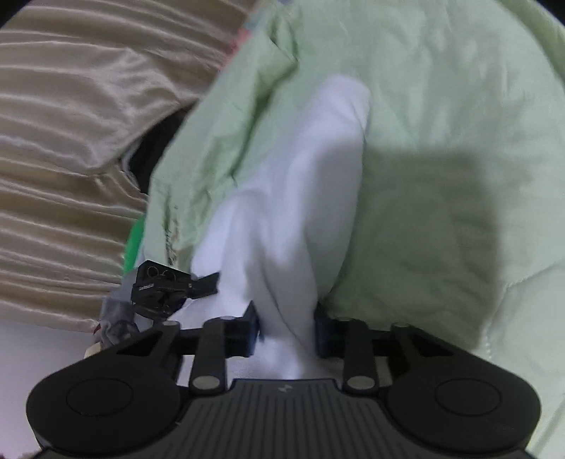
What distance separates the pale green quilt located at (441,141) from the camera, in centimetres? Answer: 12.8 cm
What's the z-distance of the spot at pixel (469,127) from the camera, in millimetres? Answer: 113 mm
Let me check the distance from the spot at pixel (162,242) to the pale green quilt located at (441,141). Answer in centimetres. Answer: 68.2 cm
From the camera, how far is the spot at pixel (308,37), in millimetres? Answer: 293 mm
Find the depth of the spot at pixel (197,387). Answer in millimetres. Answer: 55 mm
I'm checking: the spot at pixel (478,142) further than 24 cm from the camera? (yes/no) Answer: no
